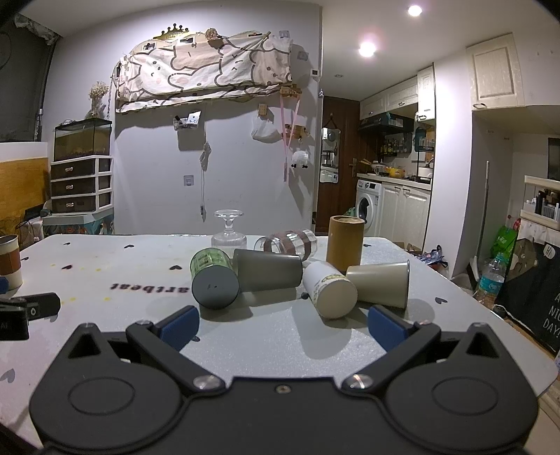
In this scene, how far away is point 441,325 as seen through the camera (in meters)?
0.33

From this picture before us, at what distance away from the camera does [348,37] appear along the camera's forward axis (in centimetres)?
139.4

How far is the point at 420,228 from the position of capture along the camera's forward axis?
191.8 cm

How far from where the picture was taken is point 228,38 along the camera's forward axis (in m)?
0.99

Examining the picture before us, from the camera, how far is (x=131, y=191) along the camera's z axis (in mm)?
1184

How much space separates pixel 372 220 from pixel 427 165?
956 millimetres

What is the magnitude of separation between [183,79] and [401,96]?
6.784 feet

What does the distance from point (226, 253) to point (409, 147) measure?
2935 millimetres

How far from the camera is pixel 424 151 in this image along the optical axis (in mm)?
1940

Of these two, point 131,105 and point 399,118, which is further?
point 399,118

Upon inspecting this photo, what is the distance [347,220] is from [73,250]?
69.1cm

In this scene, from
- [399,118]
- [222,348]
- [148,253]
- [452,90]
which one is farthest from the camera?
[399,118]

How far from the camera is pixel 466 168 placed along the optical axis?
1.35m

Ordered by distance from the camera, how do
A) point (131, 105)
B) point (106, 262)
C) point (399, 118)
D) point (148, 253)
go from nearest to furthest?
point (106, 262)
point (148, 253)
point (131, 105)
point (399, 118)

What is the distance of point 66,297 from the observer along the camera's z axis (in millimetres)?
326

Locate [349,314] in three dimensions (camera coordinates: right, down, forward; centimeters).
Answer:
(9.5, 10.7, 37.3)

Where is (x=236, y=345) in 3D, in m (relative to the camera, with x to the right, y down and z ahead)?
(-0.061, 0.124, 0.293)

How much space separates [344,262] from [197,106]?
43.23 inches

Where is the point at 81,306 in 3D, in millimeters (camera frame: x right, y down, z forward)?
(-329, 102, 312)

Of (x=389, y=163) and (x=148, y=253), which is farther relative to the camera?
(x=389, y=163)

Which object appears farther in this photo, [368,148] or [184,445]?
[368,148]

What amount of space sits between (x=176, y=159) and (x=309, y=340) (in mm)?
1173

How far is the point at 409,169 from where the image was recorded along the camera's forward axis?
2.69m
